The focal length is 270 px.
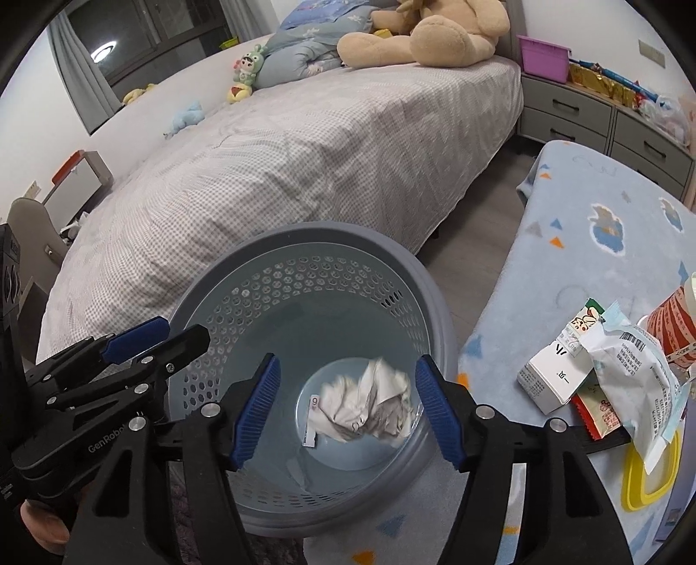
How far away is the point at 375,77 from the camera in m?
0.54

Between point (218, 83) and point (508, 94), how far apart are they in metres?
1.58

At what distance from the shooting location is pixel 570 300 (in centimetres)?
16.3

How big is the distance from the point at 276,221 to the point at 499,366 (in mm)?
310

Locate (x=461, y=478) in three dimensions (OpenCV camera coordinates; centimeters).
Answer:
(6.8, 11.2, 12.1)

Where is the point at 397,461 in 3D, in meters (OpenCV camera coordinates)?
(0.025, 0.089, 0.118)

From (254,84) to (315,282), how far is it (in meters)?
1.55

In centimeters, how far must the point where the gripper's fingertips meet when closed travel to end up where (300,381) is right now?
29.3

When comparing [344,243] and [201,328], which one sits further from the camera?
[344,243]

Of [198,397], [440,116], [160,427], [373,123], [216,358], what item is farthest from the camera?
[440,116]

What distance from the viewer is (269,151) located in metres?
0.33

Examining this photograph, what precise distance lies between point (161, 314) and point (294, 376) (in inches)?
8.46

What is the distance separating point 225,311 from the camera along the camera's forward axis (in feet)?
0.91

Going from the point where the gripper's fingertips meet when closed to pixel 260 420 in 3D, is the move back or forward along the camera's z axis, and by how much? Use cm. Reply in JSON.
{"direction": "back", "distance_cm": 4.4}

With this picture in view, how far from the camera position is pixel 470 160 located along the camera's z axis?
0.65m

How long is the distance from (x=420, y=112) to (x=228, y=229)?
440mm

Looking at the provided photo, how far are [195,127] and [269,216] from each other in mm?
1070

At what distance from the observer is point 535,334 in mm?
159

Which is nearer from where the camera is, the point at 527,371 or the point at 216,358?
the point at 527,371

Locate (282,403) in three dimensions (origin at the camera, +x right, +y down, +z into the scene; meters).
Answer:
(-0.102, 0.171, 0.375)

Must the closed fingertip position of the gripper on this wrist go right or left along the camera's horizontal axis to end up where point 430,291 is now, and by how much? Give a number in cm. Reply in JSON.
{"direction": "right", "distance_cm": 5.2}

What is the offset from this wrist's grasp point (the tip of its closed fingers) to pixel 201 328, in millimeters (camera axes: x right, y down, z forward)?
(-87, -15, 9)

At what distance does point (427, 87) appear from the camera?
17.37 inches

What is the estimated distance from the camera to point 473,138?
609mm

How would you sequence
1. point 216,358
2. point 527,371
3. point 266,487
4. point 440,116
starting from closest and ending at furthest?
point 527,371 < point 266,487 < point 216,358 < point 440,116

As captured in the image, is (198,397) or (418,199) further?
(418,199)

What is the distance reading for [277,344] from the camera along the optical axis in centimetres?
34.8
